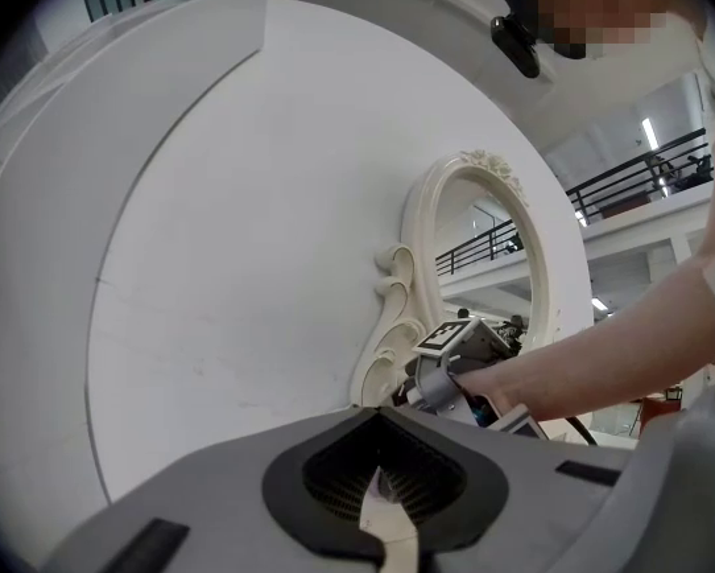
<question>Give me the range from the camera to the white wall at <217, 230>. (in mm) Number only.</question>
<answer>304</answer>
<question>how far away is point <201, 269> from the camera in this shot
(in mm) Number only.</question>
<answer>285</answer>
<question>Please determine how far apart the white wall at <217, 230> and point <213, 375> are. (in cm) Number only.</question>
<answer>23.6</answer>
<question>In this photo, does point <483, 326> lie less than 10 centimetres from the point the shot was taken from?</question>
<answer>no</answer>
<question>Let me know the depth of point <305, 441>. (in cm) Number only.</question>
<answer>6.4</answer>
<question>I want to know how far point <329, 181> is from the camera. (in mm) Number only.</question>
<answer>376</answer>
